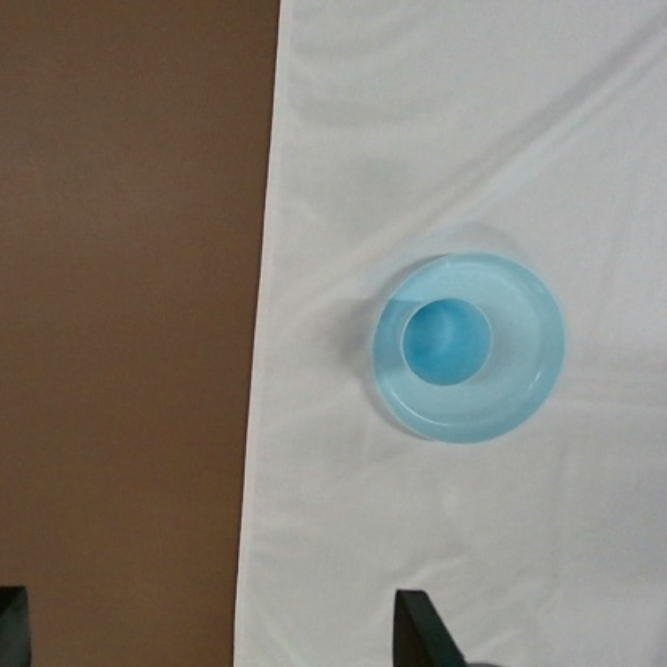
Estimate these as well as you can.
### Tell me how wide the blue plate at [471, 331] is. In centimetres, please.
~18 cm.

